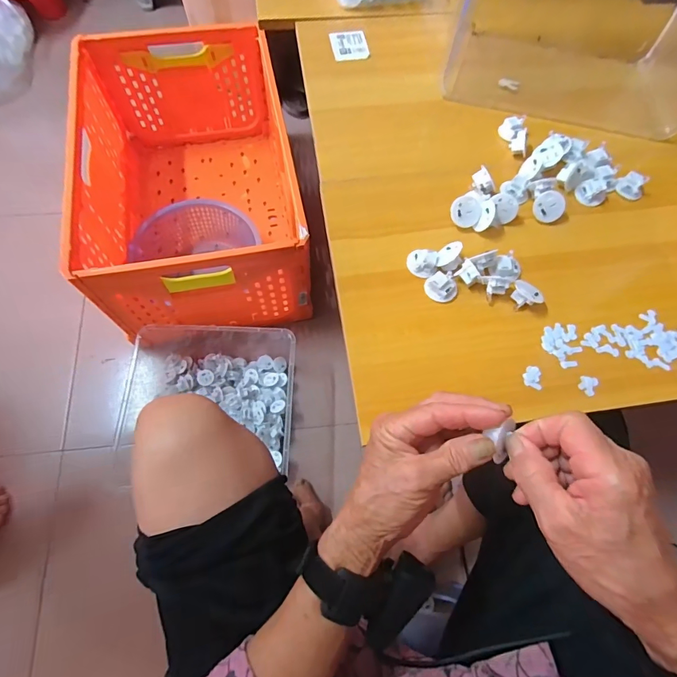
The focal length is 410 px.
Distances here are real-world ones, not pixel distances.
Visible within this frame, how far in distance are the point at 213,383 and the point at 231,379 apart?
37 mm

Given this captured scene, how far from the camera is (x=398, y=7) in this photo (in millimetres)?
618

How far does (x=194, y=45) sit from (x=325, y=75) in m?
0.574

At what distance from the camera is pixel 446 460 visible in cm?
28.7

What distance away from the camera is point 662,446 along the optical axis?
117.9 cm

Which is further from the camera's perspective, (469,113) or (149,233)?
(149,233)

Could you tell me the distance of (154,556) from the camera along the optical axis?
1.105 ft

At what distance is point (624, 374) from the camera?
1.308 ft

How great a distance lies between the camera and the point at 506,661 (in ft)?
1.177

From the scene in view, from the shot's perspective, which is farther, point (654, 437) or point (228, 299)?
point (654, 437)

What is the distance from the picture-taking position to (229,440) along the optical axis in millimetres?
377

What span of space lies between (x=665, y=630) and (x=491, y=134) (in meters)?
0.509

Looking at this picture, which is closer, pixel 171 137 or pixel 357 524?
pixel 357 524

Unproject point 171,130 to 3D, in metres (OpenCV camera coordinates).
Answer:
(-0.447, -0.558, 1.098)

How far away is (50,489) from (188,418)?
674 millimetres

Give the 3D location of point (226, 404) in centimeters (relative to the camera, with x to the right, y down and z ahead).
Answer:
(-21.9, 12.8, 79.8)

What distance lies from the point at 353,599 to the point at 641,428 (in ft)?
4.275

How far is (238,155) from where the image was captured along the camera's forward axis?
3.692ft

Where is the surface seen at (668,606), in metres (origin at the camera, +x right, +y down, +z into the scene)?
(0.174, 0.141, 0.216)

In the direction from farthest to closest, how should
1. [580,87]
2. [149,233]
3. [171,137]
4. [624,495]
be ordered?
[171,137] → [149,233] → [580,87] → [624,495]

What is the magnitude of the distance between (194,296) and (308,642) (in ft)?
2.055

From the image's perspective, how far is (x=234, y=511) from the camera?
1.161ft

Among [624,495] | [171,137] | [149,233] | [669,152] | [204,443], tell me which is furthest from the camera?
[171,137]
